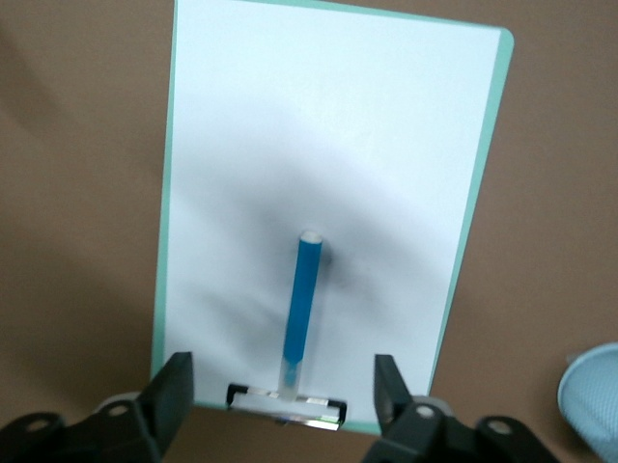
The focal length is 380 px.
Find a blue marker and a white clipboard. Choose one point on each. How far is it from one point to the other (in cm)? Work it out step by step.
Blue marker: pixel (303, 307), depth ≈ 26.9 cm
White clipboard: pixel (328, 145), depth ≈ 25.7 cm
Gap in the image plane ≈ 11.5 cm
Depth gap = 26.9 - 25.7 = 1.2 cm
Distance = √(gap in the image plane² + depth gap²) = √(11.5² + 1.2²) = 11.6 cm
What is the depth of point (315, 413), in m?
0.296
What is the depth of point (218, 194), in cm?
26.8
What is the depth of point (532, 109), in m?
0.248
